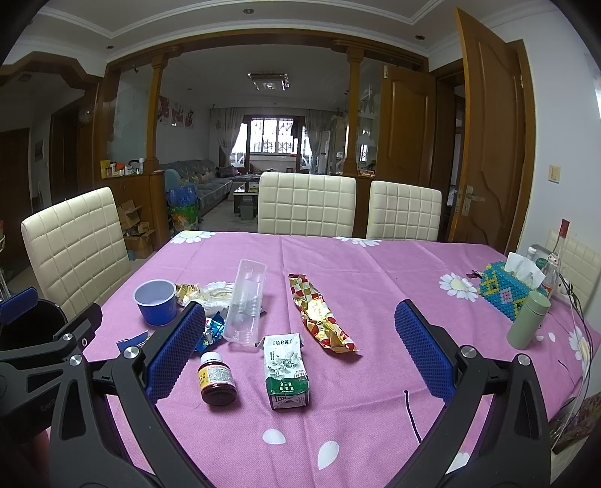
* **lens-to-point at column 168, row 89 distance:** 283.8 cm
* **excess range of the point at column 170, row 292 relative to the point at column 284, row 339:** 7.3 cm
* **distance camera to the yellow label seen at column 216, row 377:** 21.7 cm
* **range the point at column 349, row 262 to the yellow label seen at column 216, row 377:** 47.0 cm
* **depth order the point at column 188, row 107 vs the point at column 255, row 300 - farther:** the point at column 188, row 107
